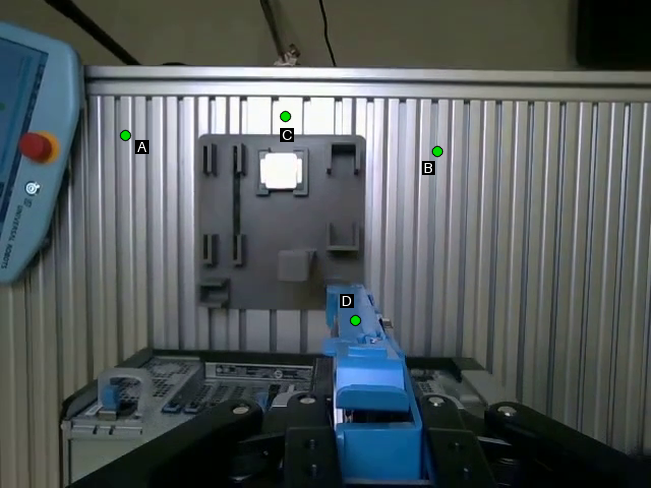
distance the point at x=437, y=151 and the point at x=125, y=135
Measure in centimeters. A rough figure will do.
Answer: 39 cm
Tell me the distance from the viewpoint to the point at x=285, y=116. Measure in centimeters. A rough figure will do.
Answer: 50 cm
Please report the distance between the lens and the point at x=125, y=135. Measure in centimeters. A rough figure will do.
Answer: 50 cm
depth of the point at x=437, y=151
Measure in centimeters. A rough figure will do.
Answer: 51 cm
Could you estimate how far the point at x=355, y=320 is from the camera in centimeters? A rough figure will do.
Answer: 18 cm
